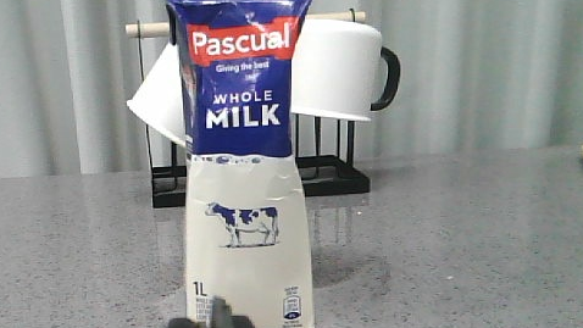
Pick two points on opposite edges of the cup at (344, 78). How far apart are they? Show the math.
Actual span ≈ 8.7 cm
Endpoints: (340, 119), (351, 22)
Span in the image = √((351 - 340)² + (119 - 22)²) = 98 px
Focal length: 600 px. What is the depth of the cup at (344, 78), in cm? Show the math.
Depth = focal length × actual span / span in the image = 600 × 8.7 / 98 = 53.3 cm
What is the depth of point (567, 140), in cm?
79.9
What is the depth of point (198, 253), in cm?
32.8
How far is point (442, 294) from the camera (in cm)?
38.8
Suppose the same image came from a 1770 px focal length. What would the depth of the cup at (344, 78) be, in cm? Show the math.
Depth = focal length × actual span / span in the image = 1770 × 8.7 / 98 = 157.1 cm
